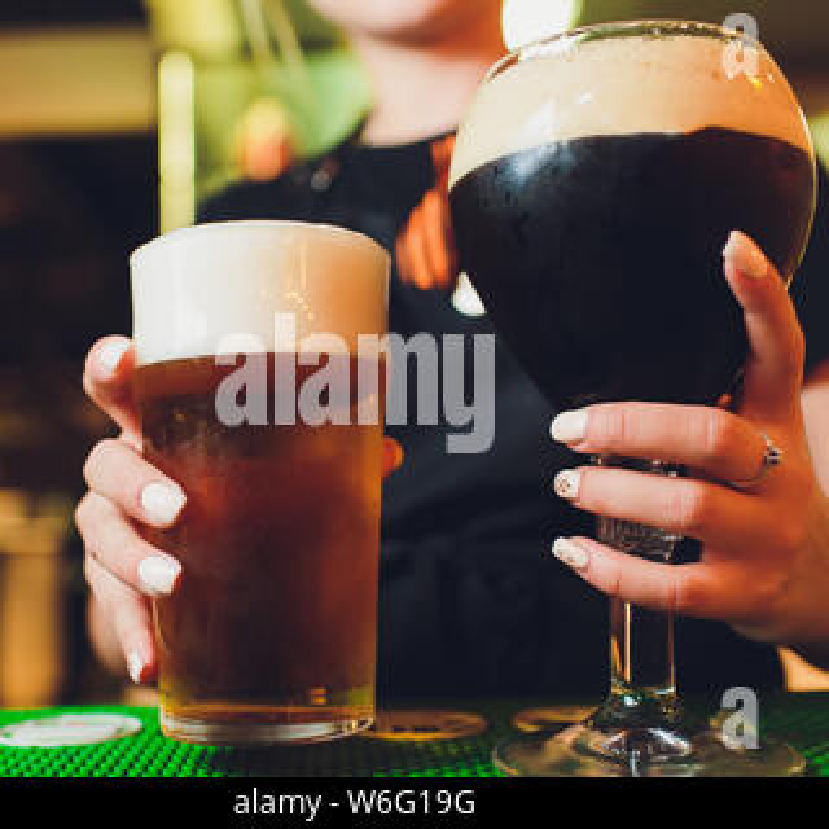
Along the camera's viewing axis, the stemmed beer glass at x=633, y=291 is 14.6 in out.
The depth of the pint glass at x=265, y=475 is 15.4 in.
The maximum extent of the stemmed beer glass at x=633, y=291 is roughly 7.7 in.
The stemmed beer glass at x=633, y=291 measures 3.2 in across.
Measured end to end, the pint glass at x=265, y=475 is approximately 5.6 in.
